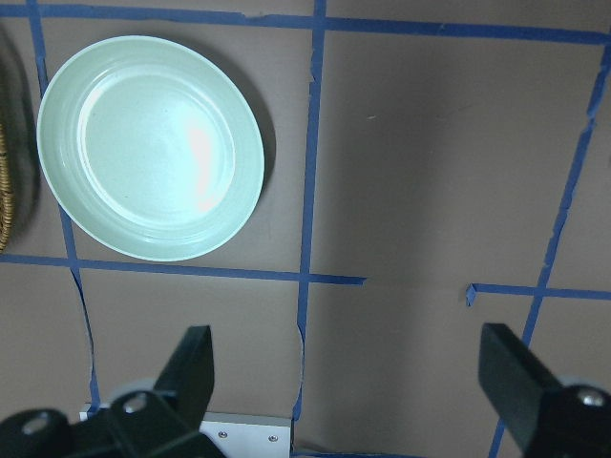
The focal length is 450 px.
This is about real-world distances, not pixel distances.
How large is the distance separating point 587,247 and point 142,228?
0.426 metres

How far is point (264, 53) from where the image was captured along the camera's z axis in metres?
0.371

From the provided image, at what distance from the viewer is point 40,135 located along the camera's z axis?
379 millimetres

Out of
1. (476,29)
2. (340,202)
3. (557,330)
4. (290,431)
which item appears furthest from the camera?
(290,431)

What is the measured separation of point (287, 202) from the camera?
420mm

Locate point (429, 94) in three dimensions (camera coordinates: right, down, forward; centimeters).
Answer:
(9.9, -11.3, 37.9)

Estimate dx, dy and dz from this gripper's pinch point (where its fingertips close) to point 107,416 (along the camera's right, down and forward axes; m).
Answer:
(-0.055, 0.002, -0.064)

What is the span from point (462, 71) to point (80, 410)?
1.825 feet

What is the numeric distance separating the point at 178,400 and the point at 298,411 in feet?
1.460

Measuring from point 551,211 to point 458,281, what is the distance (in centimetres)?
10.8

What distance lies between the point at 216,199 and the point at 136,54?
137mm

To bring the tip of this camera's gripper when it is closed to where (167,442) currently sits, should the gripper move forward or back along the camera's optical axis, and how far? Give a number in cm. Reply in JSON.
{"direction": "back", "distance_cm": 7.9}

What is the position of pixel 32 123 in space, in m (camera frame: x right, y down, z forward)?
(-0.253, -0.094, 0.401)

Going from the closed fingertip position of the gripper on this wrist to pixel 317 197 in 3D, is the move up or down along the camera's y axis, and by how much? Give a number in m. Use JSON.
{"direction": "up", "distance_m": 0.067}

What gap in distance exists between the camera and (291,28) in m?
0.363

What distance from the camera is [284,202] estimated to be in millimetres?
420

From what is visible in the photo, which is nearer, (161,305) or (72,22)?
(72,22)

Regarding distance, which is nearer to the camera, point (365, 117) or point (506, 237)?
point (365, 117)

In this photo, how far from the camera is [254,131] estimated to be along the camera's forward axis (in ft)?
1.231

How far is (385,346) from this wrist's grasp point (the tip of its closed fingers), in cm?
33.9

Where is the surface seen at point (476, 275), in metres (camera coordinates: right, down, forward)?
(0.162, 0.047, 0.442)

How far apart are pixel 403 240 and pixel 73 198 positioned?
1.013 feet

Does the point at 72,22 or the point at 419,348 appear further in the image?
the point at 419,348

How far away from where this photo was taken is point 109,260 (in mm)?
450

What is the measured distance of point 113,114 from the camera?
0.388 meters

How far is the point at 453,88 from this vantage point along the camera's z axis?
376mm

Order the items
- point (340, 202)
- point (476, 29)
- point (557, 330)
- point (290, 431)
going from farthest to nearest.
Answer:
point (290, 431)
point (557, 330)
point (340, 202)
point (476, 29)
